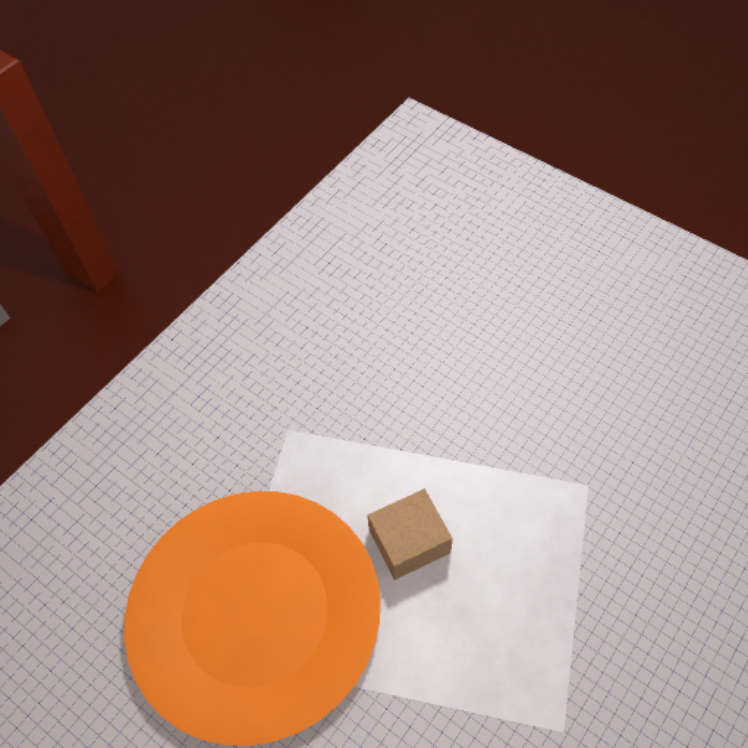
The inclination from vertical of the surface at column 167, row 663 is 77°.
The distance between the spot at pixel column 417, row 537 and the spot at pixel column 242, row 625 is 206 mm.
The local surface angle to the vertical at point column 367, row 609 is 79°.
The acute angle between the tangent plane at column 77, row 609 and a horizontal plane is 0°.
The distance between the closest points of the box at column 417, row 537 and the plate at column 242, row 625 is 14 mm.
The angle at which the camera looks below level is 58°.
